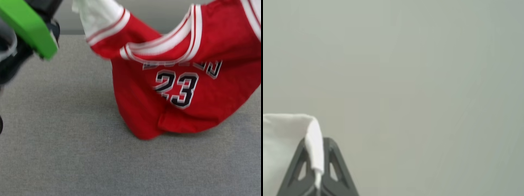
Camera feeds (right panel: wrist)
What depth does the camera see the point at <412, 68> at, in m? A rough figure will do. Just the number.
0.50
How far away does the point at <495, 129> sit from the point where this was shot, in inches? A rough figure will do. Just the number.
20
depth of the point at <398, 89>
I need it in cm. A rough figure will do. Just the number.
51
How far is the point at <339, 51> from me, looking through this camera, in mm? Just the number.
503
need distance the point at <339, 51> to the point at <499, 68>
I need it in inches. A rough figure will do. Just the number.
10
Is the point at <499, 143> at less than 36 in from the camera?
Yes
